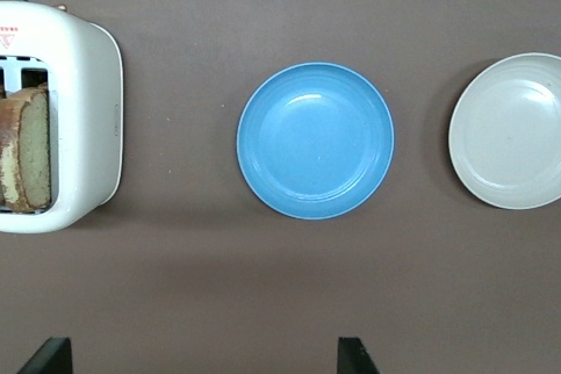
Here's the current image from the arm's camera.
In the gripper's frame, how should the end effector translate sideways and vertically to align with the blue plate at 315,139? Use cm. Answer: Right by 11.4 centimeters and up by 7.3 centimeters
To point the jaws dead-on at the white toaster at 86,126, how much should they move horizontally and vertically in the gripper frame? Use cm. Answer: Left by 13.7 centimeters and up by 8.7 centimeters
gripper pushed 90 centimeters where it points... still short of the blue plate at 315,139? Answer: Nope
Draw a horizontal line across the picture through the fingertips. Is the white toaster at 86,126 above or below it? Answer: Above
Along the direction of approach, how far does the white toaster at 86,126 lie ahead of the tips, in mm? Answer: 289 millimeters
